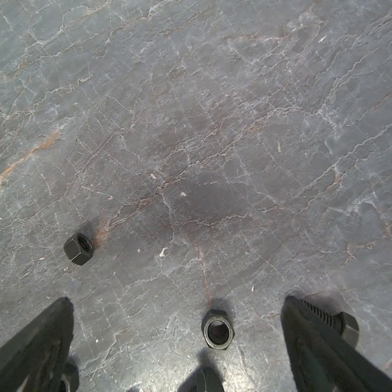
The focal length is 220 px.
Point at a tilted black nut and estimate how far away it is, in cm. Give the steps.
Location: (78, 249)
Edges: (68, 238), (89, 259)
Size in the image = sqrt((89 - 68)**2 + (259 - 238)**2) = 30 px
True size ~ 2.2 cm
Distance = focal length * true size / size in the image = 220 * 2.2 / 30 = 16.1 cm
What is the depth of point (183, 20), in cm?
21.1
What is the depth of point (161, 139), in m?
0.19
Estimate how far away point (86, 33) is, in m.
0.22
